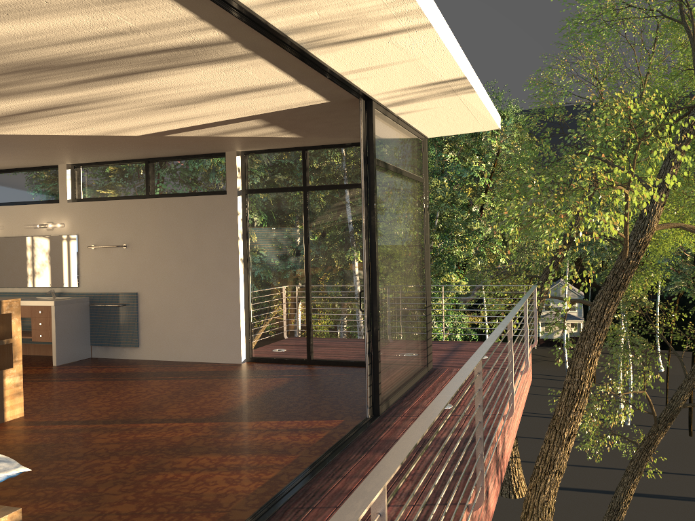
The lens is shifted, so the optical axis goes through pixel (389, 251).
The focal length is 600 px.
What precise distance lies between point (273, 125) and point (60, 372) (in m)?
4.03

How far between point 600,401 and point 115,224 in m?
9.87

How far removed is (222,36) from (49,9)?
0.82 m

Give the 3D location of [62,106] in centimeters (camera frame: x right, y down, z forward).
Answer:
(-204, -91, 374)

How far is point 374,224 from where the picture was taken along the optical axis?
15.4 feet

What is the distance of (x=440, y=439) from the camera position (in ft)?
13.5

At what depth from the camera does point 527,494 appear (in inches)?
332

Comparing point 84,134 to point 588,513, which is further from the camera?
point 588,513

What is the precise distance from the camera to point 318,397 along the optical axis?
5363 millimetres

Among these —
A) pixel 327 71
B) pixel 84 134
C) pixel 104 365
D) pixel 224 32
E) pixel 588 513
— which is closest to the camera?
pixel 224 32

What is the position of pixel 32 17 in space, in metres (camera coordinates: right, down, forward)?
(-1.56, -1.02, 2.62)

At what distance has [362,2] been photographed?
3.06 meters

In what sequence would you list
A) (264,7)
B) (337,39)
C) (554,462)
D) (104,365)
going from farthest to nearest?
(554,462)
(104,365)
(337,39)
(264,7)

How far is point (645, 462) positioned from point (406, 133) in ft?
36.8

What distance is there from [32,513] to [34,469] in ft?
2.38

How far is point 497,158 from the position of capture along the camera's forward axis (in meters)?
24.7

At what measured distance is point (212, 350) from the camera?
23.3 ft

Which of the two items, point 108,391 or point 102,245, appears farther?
point 102,245

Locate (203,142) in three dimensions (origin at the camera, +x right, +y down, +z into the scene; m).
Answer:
(-1.71, -1.01, 5.52)

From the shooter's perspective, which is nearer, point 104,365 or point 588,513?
point 104,365

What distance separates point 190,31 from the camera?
302cm

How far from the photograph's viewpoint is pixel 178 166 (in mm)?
7285

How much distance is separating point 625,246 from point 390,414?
5.35 m
